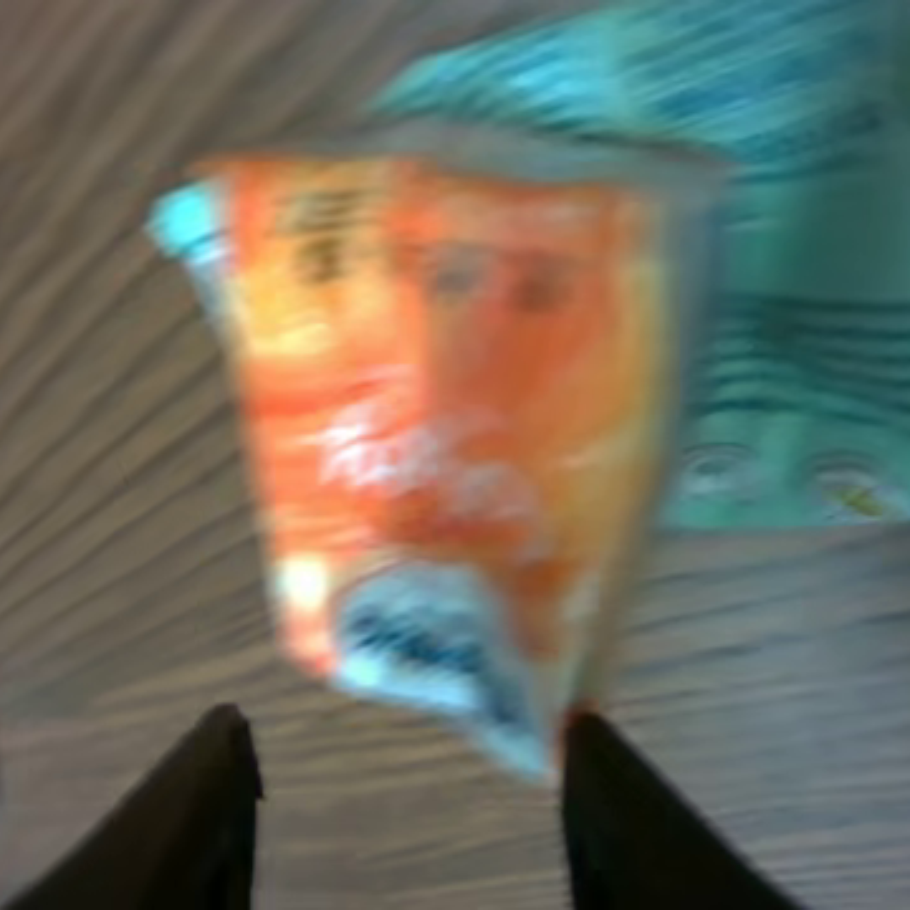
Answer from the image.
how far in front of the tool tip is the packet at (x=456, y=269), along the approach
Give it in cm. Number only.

0.8

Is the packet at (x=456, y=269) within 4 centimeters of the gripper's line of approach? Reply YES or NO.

NO

